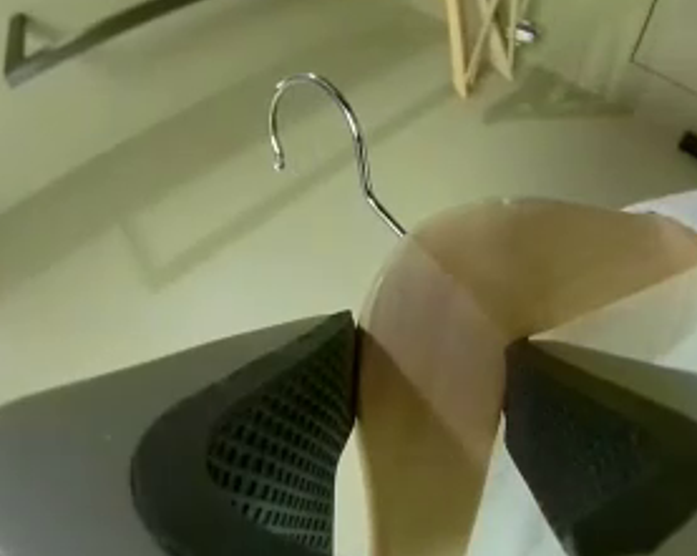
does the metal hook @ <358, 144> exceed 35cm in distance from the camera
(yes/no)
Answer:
yes
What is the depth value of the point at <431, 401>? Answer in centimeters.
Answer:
Along the camera's viewing axis, the point at <431, 401> is 10.6cm out.
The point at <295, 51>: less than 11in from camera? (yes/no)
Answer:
no
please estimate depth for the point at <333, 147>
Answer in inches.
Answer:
The point at <333, 147> sits 25.0in from the camera.
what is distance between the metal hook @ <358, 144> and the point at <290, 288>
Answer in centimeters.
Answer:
The actual distance between the metal hook @ <358, 144> and the point at <290, 288> is close to 26.3cm.
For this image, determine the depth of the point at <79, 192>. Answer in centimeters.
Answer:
In this image, the depth of the point at <79, 192> is roughly 66.5cm.
